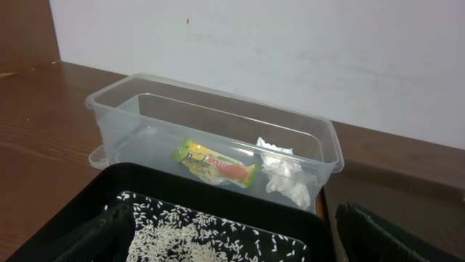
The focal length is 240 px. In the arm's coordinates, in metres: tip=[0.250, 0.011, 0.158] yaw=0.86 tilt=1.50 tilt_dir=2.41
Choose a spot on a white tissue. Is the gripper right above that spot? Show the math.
White tissue: at (283, 184)
Going straight down, the gripper lands: below the image
Error right in the image ~ 0.080 m
Error up in the image ~ 0.142 m
Image right, in the arm's axes = (cos(yaw), sin(yaw)) = (cos(0.86), sin(0.86)) = (0.652, 0.758)
Image up, in the arm's axes = (-sin(yaw), cos(yaw)) = (-0.758, 0.652)
Move = error right * image right + error up * image up = 0.080 * (0.652, 0.758) + 0.142 * (-0.758, 0.652) = (-0.055, 0.153) m
New position = tip + move = (0.250, 0.011) + (-0.055, 0.153) = (0.195, 0.164) m
Distance to move = sqrt((-0.055)**2 + 0.153**2) = 0.163 m
Lined up (within 0.02 m)? 0.163 >= 0.02, so no
